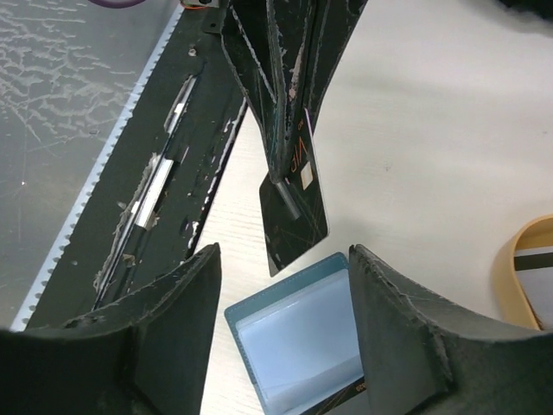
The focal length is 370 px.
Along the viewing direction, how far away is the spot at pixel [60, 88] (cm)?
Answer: Its depth is about 41.7 cm.
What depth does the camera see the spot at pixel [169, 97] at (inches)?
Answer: Around 15.2 in.
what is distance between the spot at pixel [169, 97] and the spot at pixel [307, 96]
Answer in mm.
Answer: Looks like 275 mm.
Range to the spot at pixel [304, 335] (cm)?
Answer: Somewhere near 26.8 cm.
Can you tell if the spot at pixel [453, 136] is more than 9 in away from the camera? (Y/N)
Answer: Y
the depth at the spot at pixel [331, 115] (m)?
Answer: The camera is 0.352 m from the spot at pixel [331, 115].
